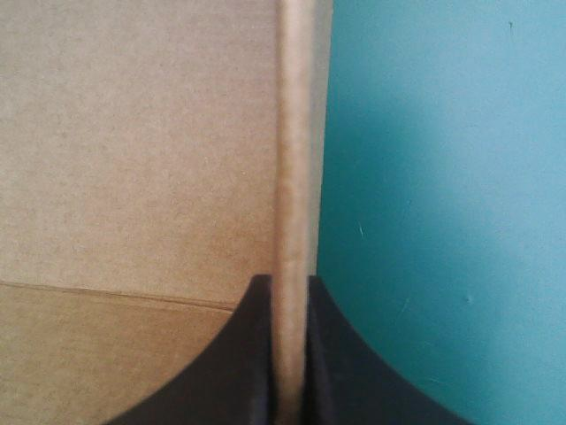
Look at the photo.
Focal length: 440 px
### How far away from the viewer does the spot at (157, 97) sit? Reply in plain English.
Looking through the camera, the spot at (157, 97) is about 16.2cm away.

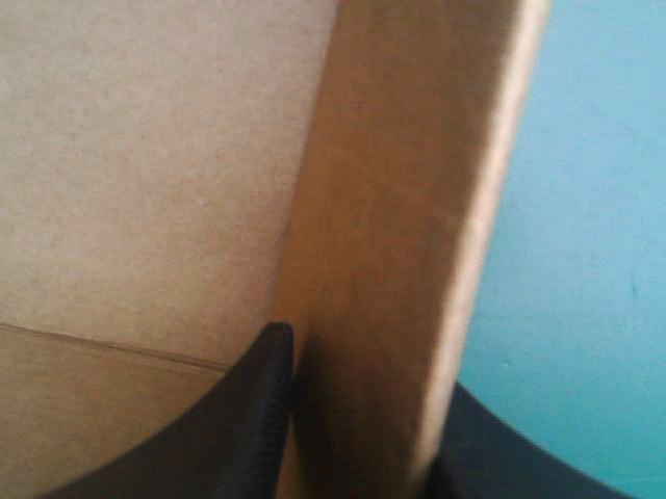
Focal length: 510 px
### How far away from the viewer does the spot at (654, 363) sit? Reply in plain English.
Looking through the camera, the spot at (654, 363) is about 17.3cm away.

